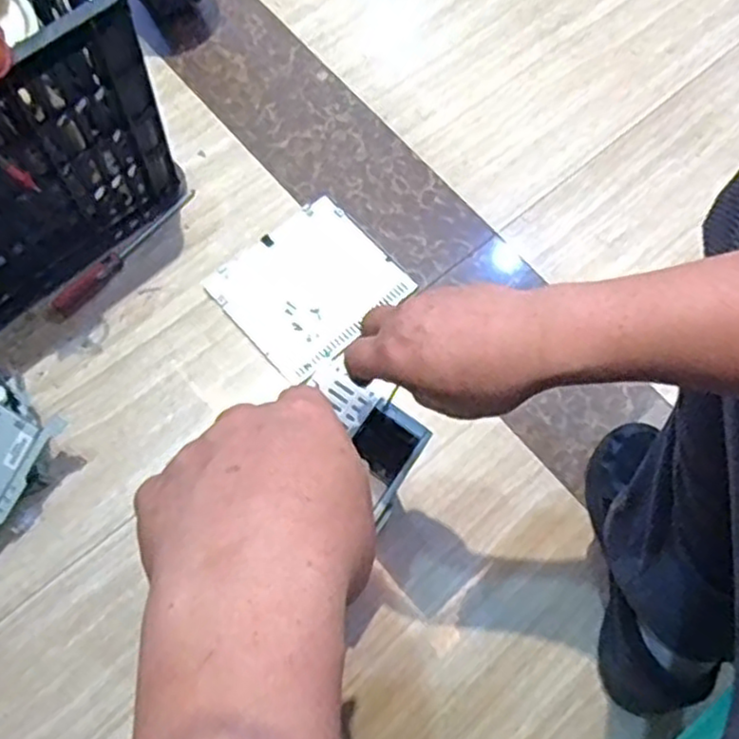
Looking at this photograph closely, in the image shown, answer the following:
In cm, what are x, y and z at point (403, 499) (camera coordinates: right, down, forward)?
(3.4, 12.9, 72.0)

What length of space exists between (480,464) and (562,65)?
1.752ft

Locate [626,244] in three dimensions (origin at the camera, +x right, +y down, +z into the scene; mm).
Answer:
(300, -146, 842)

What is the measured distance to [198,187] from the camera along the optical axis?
32.97 inches

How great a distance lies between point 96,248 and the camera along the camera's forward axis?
2.605 ft

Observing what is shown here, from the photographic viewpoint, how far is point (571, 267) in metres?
0.830

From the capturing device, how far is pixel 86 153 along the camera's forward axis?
2.253 ft

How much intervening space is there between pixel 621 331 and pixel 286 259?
1.688ft

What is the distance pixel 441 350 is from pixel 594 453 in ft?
1.344

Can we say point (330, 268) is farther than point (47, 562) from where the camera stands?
Yes

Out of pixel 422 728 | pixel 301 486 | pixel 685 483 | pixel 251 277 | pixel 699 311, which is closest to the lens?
pixel 301 486

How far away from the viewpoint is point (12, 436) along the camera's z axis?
2.196ft

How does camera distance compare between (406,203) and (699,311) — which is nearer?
(699,311)

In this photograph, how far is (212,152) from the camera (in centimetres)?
85.5

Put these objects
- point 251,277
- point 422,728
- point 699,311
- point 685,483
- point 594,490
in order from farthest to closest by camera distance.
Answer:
1. point 251,277
2. point 594,490
3. point 422,728
4. point 685,483
5. point 699,311

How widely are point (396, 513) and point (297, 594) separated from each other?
52.0 centimetres

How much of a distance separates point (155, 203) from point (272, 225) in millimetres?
132

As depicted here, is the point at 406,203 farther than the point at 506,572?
Yes

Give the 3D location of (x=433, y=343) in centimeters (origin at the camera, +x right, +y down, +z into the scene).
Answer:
(3.5, -1.4, 39.5)

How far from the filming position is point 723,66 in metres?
0.925

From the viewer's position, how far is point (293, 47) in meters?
0.919

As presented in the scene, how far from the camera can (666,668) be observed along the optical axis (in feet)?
1.944

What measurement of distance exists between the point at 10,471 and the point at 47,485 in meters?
0.050
